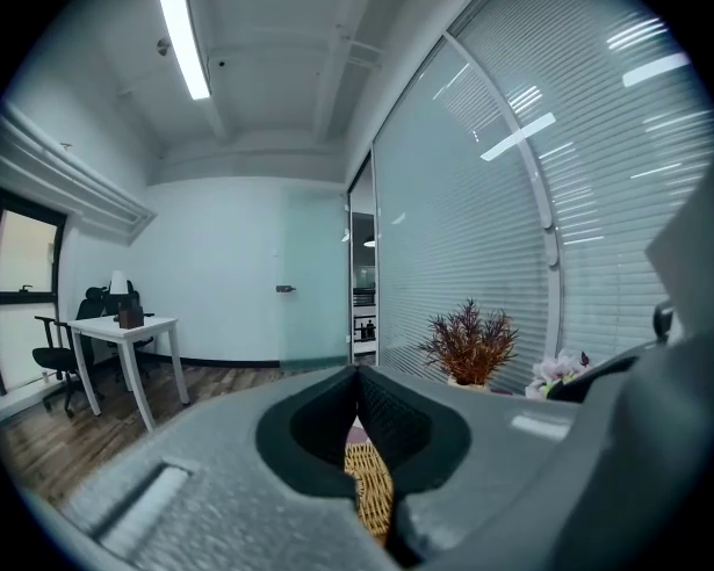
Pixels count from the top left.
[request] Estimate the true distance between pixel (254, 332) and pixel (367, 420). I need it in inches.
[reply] 89.9
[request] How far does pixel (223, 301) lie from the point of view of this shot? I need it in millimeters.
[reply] 1833
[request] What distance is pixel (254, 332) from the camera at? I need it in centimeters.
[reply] 193.0
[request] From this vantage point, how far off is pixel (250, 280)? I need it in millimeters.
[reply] 1926
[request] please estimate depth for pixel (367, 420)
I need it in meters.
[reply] 0.087
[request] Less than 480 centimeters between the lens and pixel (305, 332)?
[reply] yes
